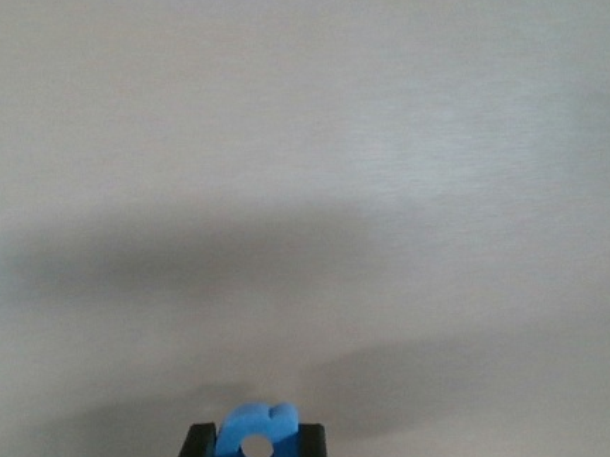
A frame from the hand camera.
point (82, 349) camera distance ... 0.187 m
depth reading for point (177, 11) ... 0.182 m
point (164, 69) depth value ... 0.183 m
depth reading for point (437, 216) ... 0.186 m
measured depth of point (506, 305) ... 0.188 m
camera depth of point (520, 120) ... 0.185 m
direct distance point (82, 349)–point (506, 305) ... 0.148 m
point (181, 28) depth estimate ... 0.182 m
